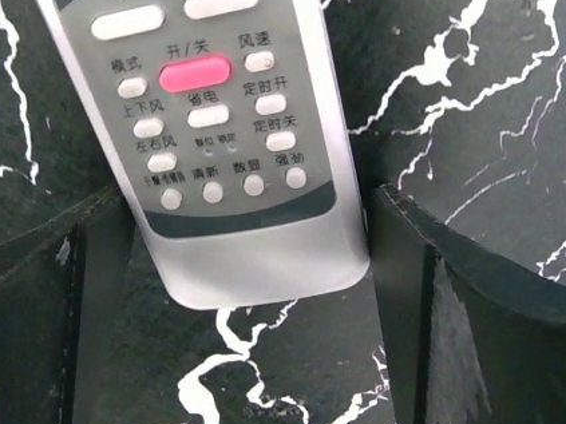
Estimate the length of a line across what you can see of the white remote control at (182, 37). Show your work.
True size ≈ 5.2 cm
Endpoints: (64, 62), (320, 9)
Size in pixels = sqrt((320 - 64)^2 + (62 - 9)^2) = 261 px
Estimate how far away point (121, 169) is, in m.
0.130
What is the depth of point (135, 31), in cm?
11.2
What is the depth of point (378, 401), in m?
0.194
